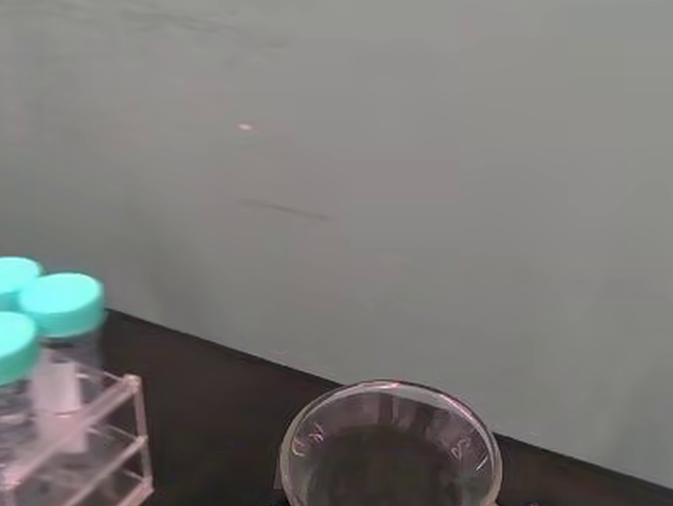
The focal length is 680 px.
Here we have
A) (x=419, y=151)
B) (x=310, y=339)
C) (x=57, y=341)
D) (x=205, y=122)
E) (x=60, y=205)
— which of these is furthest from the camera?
(x=60, y=205)

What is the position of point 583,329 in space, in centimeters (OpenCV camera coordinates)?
(23.9, 7.4, 65.0)

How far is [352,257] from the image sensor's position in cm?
73.1

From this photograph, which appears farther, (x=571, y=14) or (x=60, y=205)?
(x=60, y=205)

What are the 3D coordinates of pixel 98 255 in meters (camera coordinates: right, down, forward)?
(-0.318, 0.003, 0.902)

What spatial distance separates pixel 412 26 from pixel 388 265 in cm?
24.9

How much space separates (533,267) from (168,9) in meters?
0.453

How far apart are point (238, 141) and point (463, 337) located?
320mm

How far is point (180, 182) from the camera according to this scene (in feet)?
2.576

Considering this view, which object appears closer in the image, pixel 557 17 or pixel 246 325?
pixel 557 17

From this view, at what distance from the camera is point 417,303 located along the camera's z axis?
72.2 cm

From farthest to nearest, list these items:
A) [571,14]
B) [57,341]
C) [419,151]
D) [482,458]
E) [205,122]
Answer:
[205,122] > [419,151] > [571,14] > [57,341] > [482,458]

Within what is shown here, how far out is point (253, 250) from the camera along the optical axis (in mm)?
784

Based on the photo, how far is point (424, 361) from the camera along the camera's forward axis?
2.478 feet

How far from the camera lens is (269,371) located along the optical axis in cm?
44.7

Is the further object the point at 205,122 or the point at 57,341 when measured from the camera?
the point at 205,122

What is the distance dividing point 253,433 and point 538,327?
14.65 inches

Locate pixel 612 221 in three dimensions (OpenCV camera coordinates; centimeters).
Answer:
(24.4, -2.8, 58.8)

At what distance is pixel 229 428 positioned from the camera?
15.81 inches

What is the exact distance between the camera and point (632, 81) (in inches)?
20.86

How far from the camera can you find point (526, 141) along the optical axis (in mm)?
590

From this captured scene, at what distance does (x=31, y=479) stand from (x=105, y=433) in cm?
4.7

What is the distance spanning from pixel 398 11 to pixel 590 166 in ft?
0.708
